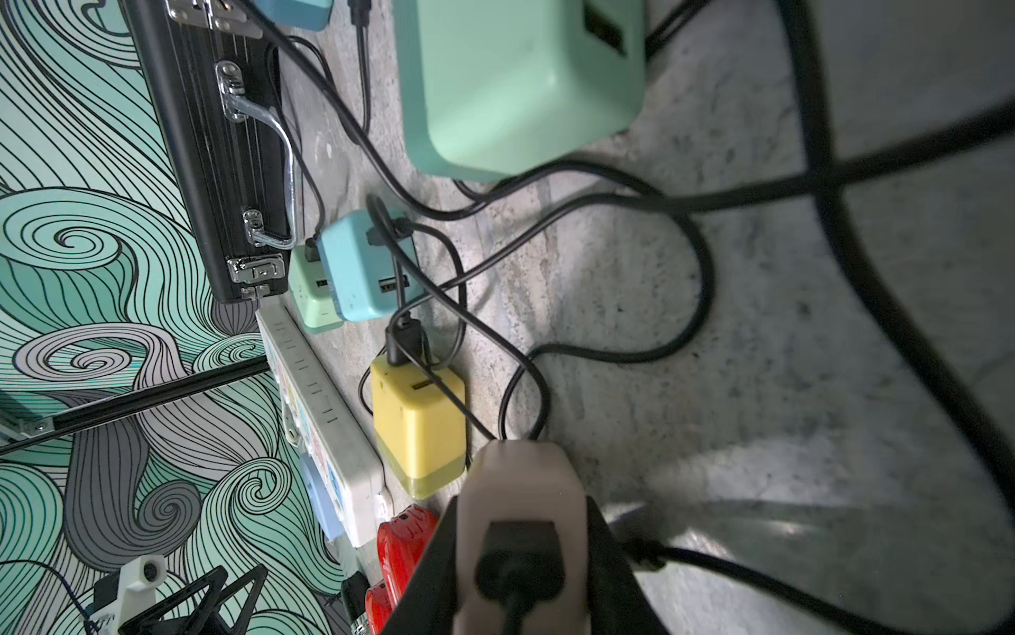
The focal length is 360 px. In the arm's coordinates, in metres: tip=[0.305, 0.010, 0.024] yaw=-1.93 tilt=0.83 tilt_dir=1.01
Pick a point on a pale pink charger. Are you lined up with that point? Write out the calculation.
Pale pink charger: at (516, 484)
Spot straight below the gripper: (576, 470)
Error right in the image ≈ 0.011 m (measured in the arm's xy plane; from this camera angle, the point appears left of the landing spot)
Error up in the image ≈ 0.023 m (measured in the arm's xy plane; from this camera angle, the point appears below the landing spot)
Image right, in the arm's axes = (cos(yaw), sin(yaw)) = (cos(-1.93), sin(-1.93)) = (-0.352, -0.936)
Image up, in the arm's axes = (-sin(yaw), cos(yaw)) = (0.936, -0.352)
Move = error right × image right + error up × image up = 0.011 × (-0.352, -0.936) + 0.023 × (0.936, -0.352) = (0.018, -0.018) m
Target = tip + move = (0.305, 0.010) + (0.018, -0.018) = (0.323, -0.008) m
Length of the move = √(0.018² + (-0.018)²) = 0.025 m
Lined up (within 0.02 m)? 0.025 ≥ 0.02, so no
